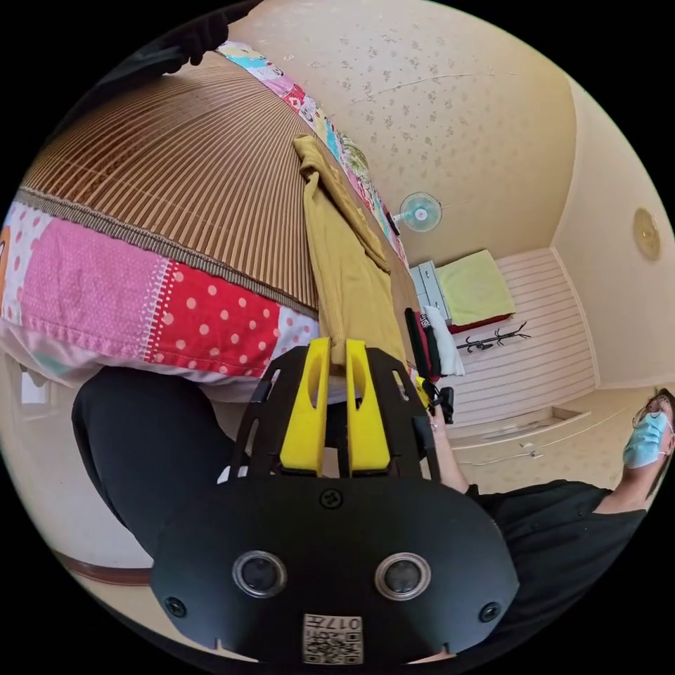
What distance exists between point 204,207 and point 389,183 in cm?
241.7

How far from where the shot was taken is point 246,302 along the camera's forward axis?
0.719ft

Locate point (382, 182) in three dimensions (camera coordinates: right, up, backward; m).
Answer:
(0.472, 1.816, -1.774)

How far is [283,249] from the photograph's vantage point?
11.59 inches

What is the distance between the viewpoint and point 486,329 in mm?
2873

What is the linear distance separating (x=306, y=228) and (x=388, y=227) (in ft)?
5.76

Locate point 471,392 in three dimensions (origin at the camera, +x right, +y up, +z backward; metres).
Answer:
(2.230, -0.828, -2.916)

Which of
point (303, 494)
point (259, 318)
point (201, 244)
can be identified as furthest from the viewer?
point (259, 318)

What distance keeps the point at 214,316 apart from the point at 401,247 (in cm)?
231.3

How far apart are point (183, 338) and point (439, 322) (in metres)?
1.33

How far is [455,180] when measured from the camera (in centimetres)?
164.9

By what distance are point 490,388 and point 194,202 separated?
3.82 meters

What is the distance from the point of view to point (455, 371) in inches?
46.58

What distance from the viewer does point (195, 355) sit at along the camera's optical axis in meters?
0.18

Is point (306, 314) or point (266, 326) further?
point (306, 314)

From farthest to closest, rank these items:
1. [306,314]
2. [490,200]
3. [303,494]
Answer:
[490,200] > [306,314] > [303,494]

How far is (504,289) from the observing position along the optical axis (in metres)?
2.51

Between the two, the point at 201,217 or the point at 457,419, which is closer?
the point at 201,217

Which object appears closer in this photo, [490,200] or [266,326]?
[266,326]

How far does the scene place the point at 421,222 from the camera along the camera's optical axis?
1911 millimetres

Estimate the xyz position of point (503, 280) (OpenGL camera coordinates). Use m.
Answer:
(2.687, 1.052, -2.527)

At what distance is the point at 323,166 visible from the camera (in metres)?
0.45

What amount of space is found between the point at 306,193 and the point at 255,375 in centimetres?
43.9
